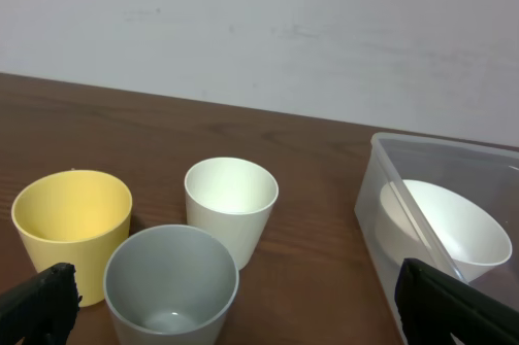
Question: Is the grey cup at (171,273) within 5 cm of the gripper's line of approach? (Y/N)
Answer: N.

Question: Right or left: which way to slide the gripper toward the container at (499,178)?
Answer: Right.

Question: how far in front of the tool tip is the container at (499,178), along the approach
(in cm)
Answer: Approximately 24.7 cm.

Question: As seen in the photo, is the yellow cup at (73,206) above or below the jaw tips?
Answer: Above.

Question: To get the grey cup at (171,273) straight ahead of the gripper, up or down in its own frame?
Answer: Down.

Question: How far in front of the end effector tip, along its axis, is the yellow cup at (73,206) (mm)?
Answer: Approximately 154 mm.

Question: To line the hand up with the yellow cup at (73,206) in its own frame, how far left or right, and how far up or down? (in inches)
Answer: Left by 5.0 in, down by 3.1 in.

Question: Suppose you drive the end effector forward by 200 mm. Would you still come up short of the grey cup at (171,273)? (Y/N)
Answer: N.

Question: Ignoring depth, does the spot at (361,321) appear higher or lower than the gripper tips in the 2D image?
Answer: Lower.

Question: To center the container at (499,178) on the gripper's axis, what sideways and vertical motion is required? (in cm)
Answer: Right by 29.4 cm, down by 10.5 cm.

